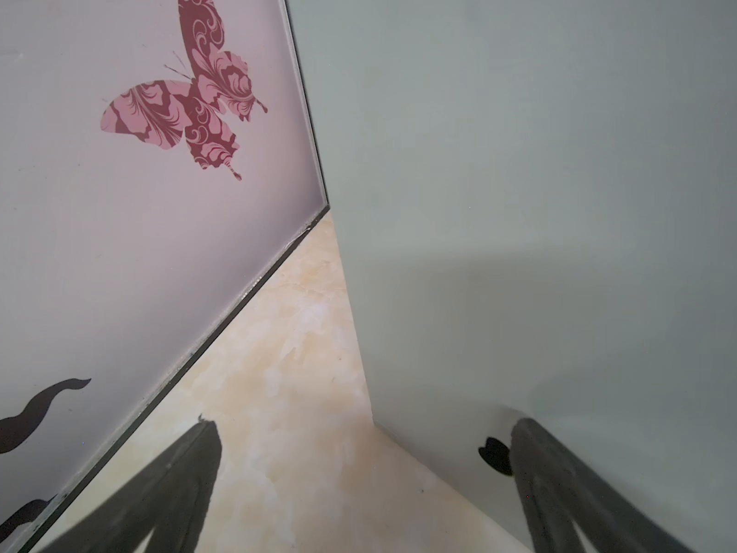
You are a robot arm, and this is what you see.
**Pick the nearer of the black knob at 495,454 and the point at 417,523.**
black knob at 495,454

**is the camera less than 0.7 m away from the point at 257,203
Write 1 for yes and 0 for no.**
1

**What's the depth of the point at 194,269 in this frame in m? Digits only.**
0.330

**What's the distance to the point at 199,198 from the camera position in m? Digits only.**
0.319

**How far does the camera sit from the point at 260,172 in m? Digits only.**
0.390

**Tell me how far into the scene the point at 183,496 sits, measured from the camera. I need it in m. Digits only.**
0.082

